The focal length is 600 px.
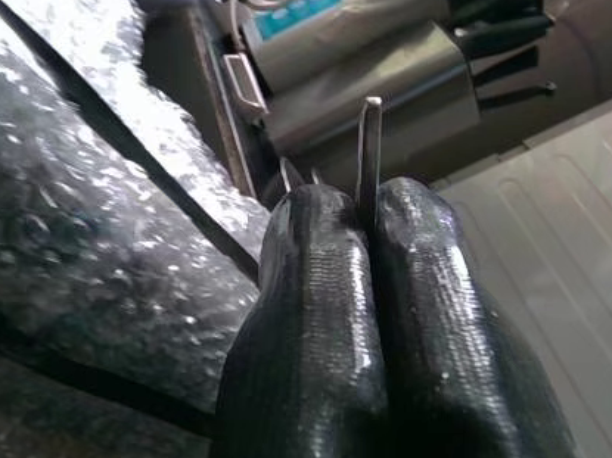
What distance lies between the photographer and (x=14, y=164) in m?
0.143

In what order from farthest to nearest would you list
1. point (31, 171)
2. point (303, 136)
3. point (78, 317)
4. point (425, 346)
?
1. point (303, 136)
2. point (78, 317)
3. point (31, 171)
4. point (425, 346)

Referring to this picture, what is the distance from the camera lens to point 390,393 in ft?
0.208

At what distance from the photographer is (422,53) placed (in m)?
0.602

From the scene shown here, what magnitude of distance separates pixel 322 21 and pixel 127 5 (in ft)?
1.491

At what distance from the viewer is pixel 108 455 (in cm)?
25.5

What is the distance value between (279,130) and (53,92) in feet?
1.560

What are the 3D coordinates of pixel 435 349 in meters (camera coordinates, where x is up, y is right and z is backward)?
(-0.012, 0.013, -0.062)

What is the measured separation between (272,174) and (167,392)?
0.370 m

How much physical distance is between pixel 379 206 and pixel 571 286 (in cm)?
73.5

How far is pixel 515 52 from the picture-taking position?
2.139 feet

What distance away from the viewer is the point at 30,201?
0.492 ft

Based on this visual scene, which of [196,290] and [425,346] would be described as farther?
[196,290]

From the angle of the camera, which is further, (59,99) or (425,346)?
(59,99)

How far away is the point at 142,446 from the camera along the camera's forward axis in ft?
0.844

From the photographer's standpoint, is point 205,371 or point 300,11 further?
point 300,11

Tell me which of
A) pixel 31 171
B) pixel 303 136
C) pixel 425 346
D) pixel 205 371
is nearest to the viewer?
pixel 425 346

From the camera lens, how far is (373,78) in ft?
1.987

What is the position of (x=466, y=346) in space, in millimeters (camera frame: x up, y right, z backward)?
(-12, 16, -62)

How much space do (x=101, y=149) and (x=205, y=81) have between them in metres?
0.403

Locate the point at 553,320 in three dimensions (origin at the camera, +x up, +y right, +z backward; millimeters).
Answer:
(-110, 300, -729)

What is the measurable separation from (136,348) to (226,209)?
0.060 metres

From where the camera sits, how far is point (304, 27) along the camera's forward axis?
25.28 inches
